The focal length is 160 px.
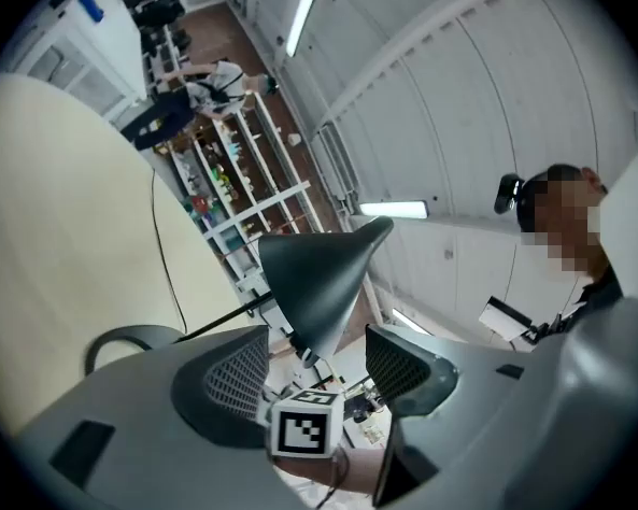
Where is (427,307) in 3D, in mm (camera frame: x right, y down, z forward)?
(2111, 1032, 2766)

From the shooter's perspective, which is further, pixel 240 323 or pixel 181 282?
pixel 240 323

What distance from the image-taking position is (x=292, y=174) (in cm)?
270.5

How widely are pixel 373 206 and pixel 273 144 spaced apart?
87.72 inches

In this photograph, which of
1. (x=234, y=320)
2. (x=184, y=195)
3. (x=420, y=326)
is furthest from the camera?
(x=420, y=326)

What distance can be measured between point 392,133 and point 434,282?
2333 millimetres

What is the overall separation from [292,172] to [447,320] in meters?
3.777

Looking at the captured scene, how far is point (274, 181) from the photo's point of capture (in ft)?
9.259

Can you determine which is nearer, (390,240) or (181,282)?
(181,282)

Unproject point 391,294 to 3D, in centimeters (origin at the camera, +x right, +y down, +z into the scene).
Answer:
(166.2, 91.6, 353.5)

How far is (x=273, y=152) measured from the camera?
281.3cm

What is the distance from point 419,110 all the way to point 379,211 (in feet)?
4.484

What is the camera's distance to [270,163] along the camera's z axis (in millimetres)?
2846

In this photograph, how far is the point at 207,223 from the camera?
2.233m

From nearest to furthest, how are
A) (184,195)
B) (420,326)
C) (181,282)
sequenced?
1. (181,282)
2. (184,195)
3. (420,326)

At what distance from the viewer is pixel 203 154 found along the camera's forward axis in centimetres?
199.3

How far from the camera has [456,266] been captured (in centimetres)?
182.1

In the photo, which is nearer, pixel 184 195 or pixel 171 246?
pixel 171 246

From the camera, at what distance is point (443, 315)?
8.018 ft

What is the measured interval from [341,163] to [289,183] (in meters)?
1.109

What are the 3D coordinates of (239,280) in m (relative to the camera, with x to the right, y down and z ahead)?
(-1.473, 0.479, 2.808)

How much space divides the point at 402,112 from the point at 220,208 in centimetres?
312.1

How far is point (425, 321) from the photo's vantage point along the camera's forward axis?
2970 mm
